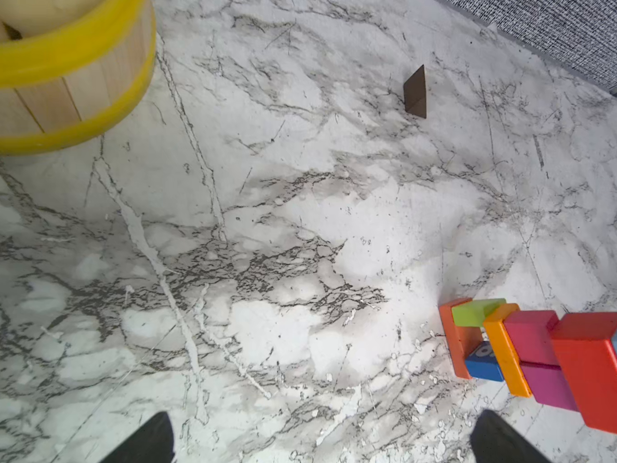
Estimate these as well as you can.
Q: Rotating the image by a full turn, which half holds the dark brown block located at column 416, row 85, right or left?
[1] left [2] right
A: 2
Q: On which side of the blue number block located at column 482, row 364, left or right as the camera sees it, should a brace go so it doesn't tip when the gripper pulls it sideways?
[1] right [2] left
A: 2
Q: Turning the photo upside down by flipping it top to bottom, on which side would the blue number block located at column 482, row 364 appear, left or right?
[1] right [2] left
A: 1
